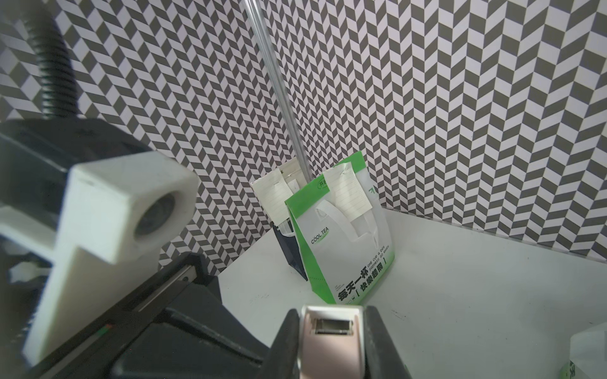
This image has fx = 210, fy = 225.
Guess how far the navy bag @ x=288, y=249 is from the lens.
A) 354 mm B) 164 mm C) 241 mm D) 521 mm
D
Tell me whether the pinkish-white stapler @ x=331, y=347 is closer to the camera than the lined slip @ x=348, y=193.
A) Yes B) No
A
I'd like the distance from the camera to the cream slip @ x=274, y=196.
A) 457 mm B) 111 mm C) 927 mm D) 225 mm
A
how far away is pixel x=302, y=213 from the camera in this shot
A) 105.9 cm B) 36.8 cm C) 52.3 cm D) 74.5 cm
B
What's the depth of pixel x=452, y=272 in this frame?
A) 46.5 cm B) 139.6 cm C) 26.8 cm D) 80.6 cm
A
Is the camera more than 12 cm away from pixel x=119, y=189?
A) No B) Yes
A
